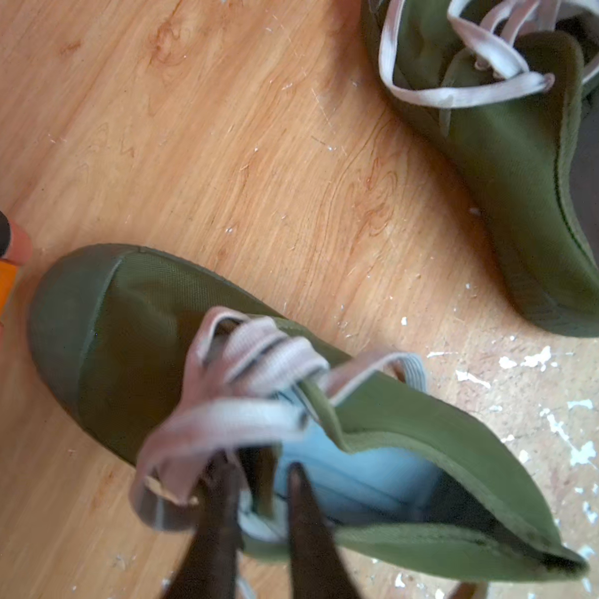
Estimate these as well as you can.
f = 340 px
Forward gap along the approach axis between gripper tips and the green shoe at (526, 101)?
Estimated 5.1 in.

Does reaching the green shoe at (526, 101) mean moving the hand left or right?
I'd say right.

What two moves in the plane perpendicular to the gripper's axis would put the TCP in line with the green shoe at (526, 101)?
Move the gripper 5.3 in right and 3.6 in up.

